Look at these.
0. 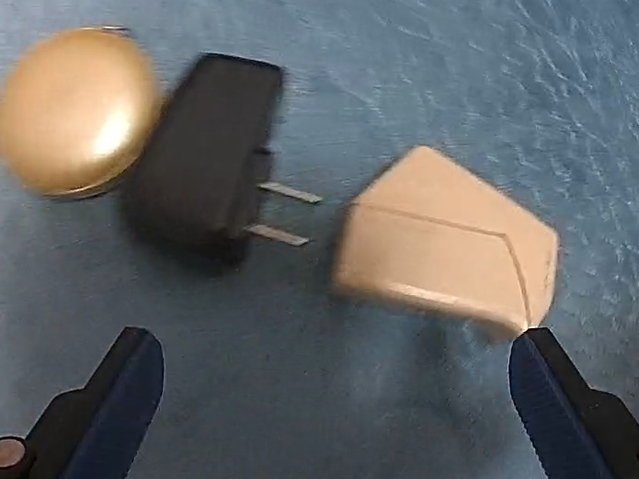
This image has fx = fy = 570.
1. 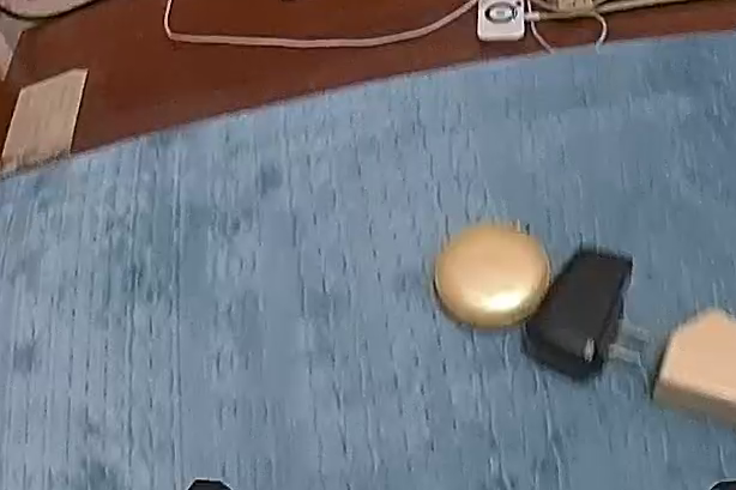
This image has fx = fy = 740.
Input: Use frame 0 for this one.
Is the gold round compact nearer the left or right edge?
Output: left
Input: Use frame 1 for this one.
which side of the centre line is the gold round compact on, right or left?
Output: right
